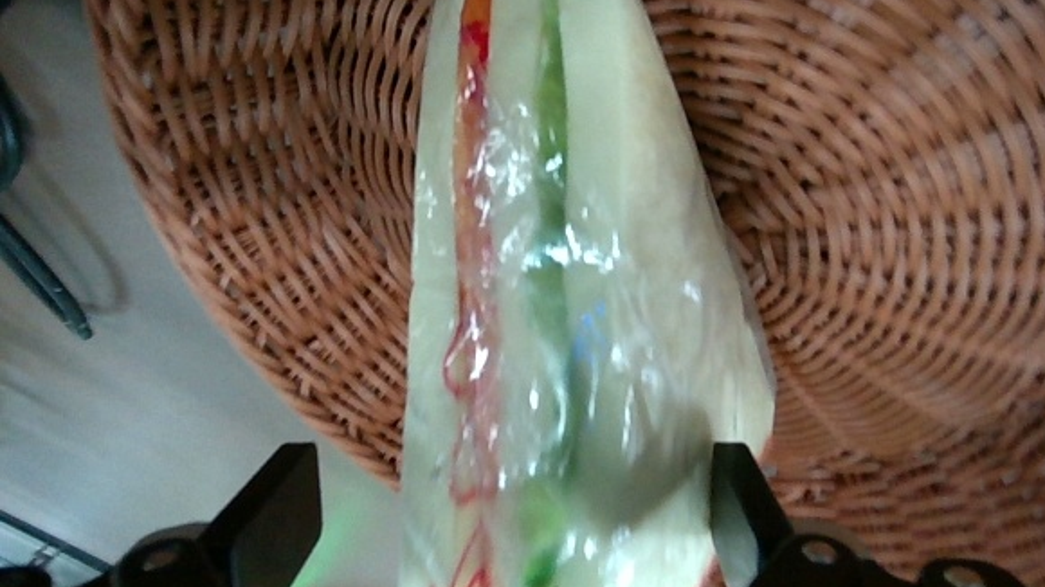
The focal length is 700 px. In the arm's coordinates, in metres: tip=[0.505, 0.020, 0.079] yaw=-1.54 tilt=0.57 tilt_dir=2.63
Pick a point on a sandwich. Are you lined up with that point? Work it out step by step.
Sandwich: at (577, 330)
Spot straight below the gripper: (529, 454)
Offset right in the picture ~ 0.012 m
Offset up in the picture ~ 0.044 m
Picture right, in the arm's axes = (cos(yaw), sin(yaw)) = (cos(-1.54), sin(-1.54)) = (0.031, -1.000)
Picture up, in the arm's axes = (-sin(yaw), cos(yaw)) = (1.000, 0.031)
Move = offset right * picture right + offset up * picture up = 0.012 * (0.031, -1.000) + 0.044 * (1.000, 0.031) = (0.044, -0.011) m
New position = tip + move = (0.505, 0.020) + (0.044, -0.011) = (0.549, 0.009) m
Length of the move = sqrt(0.044**2 + (-0.011)**2) = 0.045 m
Lined up (within 0.02 m)? 0.045 >= 0.02, so no
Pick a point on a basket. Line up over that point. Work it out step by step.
Basket: at (901, 112)
Spot straight below the gripper: (529, 454)
Offset right in the picture ~ 0.068 m
Offset up in the picture ~ 0.067 m
Picture right, in the arm's axes = (cos(yaw), sin(yaw)) = (cos(-1.54), sin(-1.54)) = (0.031, -1.000)
Picture up, in the arm's axes = (-sin(yaw), cos(yaw)) = (1.000, 0.031)
Move = offset right * picture right + offset up * picture up = 0.068 * (0.031, -1.000) + 0.067 * (1.000, 0.031) = (0.069, -0.066) m
New position = tip + move = (0.505, 0.020) + (0.069, -0.066) = (0.574, -0.046) m
Length of the move = sqrt(0.069**2 + (-0.066)**2) = 0.095 m
Lined up before the move (within 0.02 m)? 0.095 >= 0.02, so no
